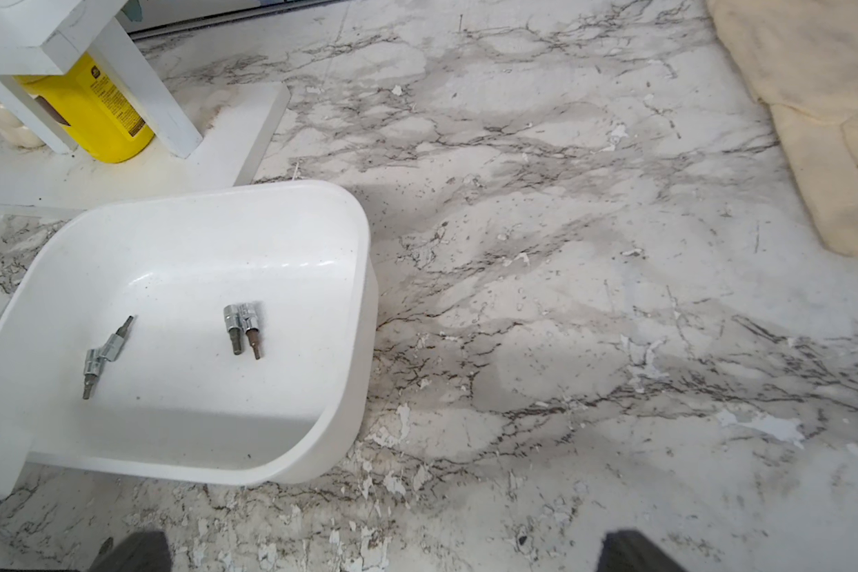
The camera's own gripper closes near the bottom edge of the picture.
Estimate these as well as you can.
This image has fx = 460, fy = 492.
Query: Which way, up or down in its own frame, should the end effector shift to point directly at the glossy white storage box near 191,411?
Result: It's down in the gripper's frame.
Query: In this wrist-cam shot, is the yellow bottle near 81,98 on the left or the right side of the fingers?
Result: I'm going with left.
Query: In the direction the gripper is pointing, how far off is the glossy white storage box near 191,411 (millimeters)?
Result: About 174 mm along the axis.
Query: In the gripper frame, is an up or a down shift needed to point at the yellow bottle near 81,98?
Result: You'd move up.
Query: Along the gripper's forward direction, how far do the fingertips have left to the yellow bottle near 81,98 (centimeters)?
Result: Approx. 33.1 cm.
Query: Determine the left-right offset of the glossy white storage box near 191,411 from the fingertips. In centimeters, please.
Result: Just about 11.8 cm left.
